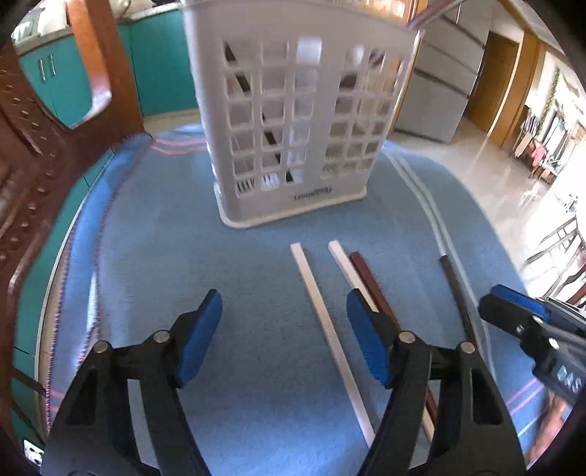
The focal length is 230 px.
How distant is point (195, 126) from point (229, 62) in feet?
0.628

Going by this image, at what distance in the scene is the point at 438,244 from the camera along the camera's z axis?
163 millimetres

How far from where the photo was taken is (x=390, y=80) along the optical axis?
10.5 cm

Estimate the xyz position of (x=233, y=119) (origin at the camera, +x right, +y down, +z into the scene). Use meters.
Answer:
(-0.025, -0.060, 0.103)

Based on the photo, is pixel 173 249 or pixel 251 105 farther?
pixel 173 249

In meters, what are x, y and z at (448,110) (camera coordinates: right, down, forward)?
(1.196, -0.911, 1.108)

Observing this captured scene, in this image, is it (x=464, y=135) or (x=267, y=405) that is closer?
(x=267, y=405)

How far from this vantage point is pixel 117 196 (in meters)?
0.151

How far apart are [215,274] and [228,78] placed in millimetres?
116

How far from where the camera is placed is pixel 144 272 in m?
0.133

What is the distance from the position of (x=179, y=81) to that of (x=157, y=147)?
128.0 centimetres

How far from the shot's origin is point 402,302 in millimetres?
134

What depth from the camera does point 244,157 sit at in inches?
4.84

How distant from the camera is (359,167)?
0.542 feet

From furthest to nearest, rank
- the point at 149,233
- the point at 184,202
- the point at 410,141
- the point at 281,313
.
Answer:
the point at 410,141 > the point at 184,202 > the point at 149,233 > the point at 281,313

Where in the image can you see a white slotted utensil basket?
(293,121)

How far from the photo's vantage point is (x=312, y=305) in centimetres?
13.3

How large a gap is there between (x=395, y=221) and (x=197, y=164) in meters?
0.193

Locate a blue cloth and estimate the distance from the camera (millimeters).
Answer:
[238, 275], 144 millimeters
